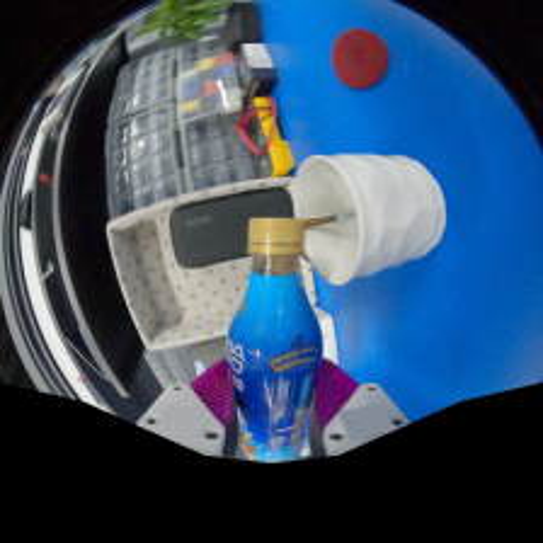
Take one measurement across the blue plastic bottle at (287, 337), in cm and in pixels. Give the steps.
True size ≈ 4.5 cm
Opposite edges: (228, 333), (320, 340)
Size in pixels = sqrt((320 - 228)^2 + (340 - 333)^2) = 92 px
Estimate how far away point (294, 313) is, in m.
0.094
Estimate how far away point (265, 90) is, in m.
0.302
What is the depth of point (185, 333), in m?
0.369
